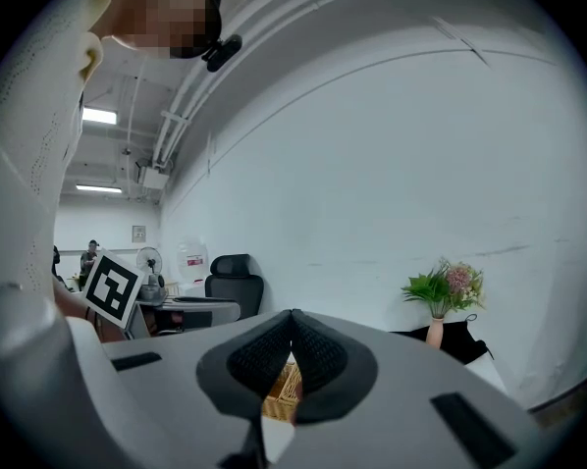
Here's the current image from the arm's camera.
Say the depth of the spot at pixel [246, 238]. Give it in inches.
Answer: The camera is 39.9 inches from the spot at pixel [246, 238].
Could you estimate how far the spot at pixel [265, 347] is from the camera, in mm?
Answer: That's 76 millimeters.
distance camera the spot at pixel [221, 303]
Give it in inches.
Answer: Roughly 6.5 inches from the viewpoint.
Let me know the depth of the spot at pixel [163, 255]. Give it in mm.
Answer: About 2985 millimeters.
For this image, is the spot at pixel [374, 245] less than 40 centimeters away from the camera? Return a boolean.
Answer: false
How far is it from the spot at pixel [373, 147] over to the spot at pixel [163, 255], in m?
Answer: It's about 4.437 meters.
